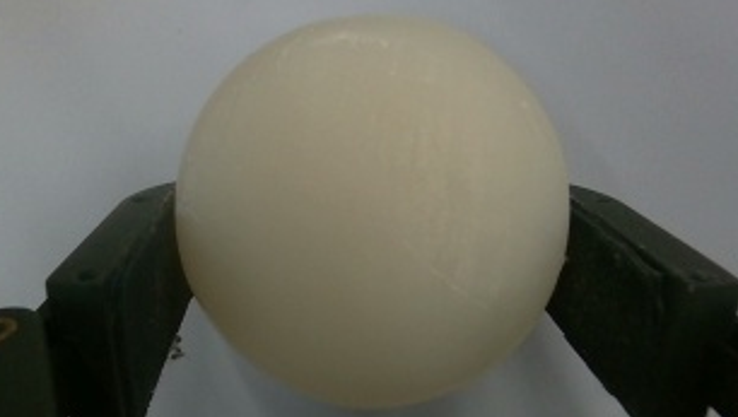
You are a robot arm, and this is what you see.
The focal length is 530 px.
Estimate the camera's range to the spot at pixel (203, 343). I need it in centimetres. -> Depth: 11.5 cm.
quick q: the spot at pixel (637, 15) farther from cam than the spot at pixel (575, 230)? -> yep
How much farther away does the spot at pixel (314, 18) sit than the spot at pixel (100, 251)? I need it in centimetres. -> Something like 5.2 cm.
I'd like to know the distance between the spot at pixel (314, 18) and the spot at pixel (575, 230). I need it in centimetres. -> My estimate is 7.5 cm.
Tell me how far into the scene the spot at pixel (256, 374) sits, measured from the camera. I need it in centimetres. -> About 11.4 cm from the camera.
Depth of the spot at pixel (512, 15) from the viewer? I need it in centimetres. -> I'd estimate 12.2 cm.
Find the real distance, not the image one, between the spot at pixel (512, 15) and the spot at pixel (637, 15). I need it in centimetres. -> The distance is about 2.8 cm.
